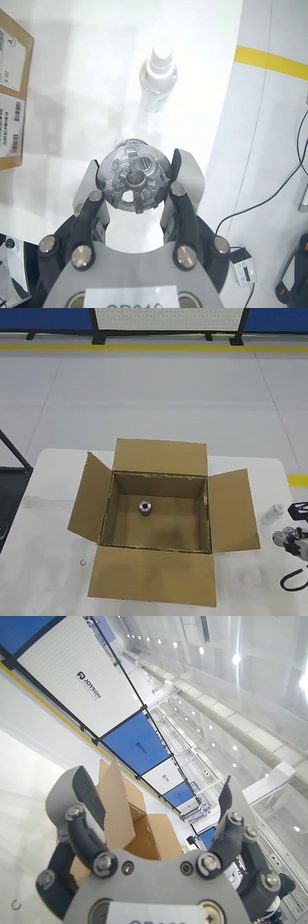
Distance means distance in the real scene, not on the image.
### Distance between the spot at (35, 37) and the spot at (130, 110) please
8.4 inches.

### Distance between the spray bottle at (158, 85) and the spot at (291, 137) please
43.0 inches.

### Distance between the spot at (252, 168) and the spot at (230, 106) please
15.3 inches.

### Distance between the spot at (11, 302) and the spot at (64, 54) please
72.6 inches.

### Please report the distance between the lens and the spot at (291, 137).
33.8 inches.

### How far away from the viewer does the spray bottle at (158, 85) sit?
5.2 inches.

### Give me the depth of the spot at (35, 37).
8.3 inches.

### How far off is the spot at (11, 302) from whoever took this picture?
35.1 inches.

